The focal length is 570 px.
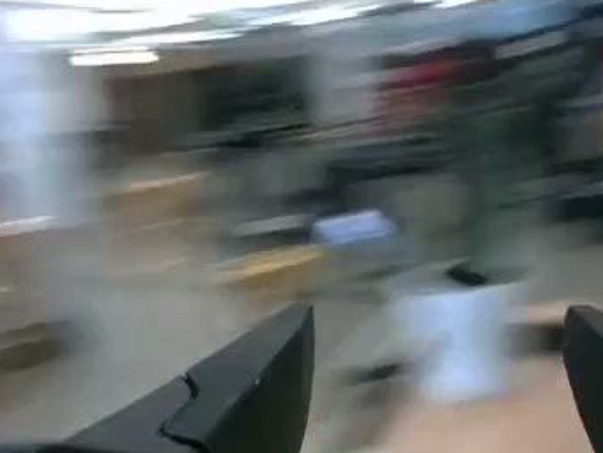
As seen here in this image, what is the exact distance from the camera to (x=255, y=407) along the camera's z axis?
0.075 meters

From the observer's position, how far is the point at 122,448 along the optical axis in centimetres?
6.0

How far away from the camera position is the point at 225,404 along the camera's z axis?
0.069 meters

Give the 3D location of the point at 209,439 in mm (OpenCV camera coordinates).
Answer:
(-9, 22, 62)

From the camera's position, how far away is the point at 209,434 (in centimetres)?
6.3

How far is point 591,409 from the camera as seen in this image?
88mm

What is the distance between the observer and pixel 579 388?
3.67 inches

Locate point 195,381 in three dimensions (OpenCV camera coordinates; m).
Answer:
(-0.013, 0.020, 0.076)

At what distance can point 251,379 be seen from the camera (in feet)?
0.249

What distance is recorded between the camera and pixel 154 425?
0.065 metres

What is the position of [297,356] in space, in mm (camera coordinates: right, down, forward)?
(0, 20, 91)

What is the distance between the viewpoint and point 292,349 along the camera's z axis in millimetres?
89
